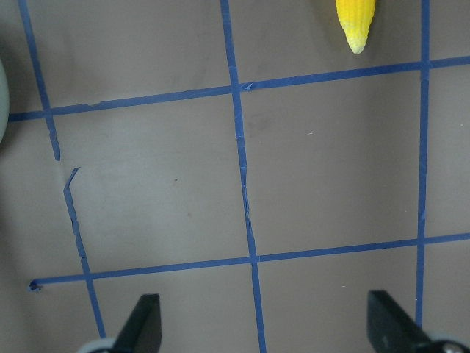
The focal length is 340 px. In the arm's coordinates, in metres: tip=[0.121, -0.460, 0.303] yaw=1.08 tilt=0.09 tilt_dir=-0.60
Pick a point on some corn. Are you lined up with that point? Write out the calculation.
Corn: at (355, 12)
Spot straight below the gripper: (248, 176)
Error right in the picture ≈ 0.120 m
Error up in the picture ≈ 0.193 m
Picture right, in the arm's axes = (cos(yaw), sin(yaw)) = (cos(1.08), sin(1.08)) = (0.471, 0.882)
Picture up, in the arm's axes = (-sin(yaw), cos(yaw)) = (-0.882, 0.471)
Move = error right * picture right + error up * picture up = 0.120 * (0.471, 0.882) + 0.193 * (-0.882, 0.471) = (-0.114, 0.197) m
New position = tip + move = (0.121, -0.460) + (-0.114, 0.197) = (0.007, -0.263) m
Distance to move = sqrt((-0.114)^2 + 0.197^2) = 0.228 m
Lined up (within 0.02 m)? 0.228 >= 0.02, so no
